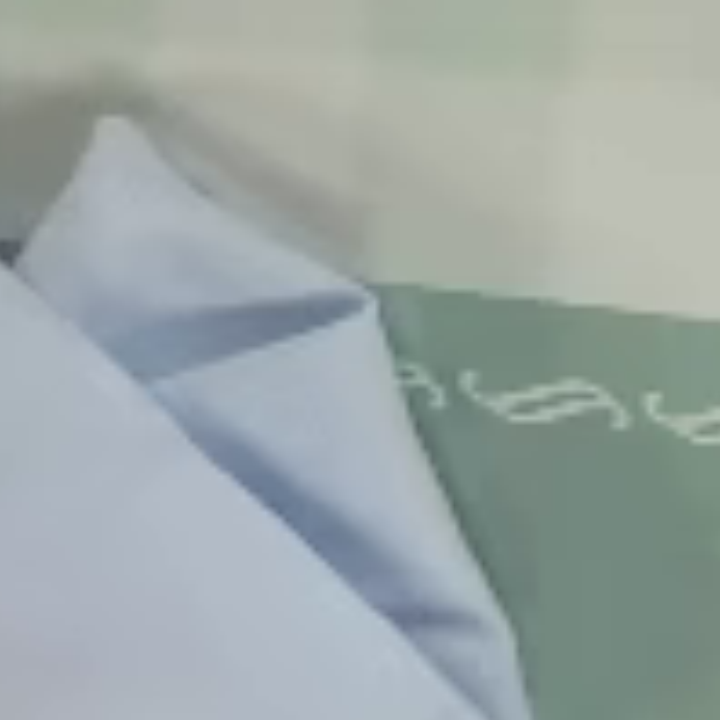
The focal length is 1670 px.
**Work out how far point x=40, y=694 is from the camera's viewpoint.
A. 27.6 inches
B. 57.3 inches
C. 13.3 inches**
C

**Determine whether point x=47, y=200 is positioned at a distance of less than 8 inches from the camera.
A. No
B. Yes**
A

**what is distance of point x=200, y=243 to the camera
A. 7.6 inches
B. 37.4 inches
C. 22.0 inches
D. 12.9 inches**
D

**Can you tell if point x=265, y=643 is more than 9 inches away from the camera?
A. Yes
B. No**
A

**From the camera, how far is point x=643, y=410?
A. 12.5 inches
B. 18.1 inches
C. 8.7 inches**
A

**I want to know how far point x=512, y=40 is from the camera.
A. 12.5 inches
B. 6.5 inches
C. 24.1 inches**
A

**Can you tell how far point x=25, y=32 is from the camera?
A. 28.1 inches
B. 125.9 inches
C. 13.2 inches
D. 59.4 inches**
C

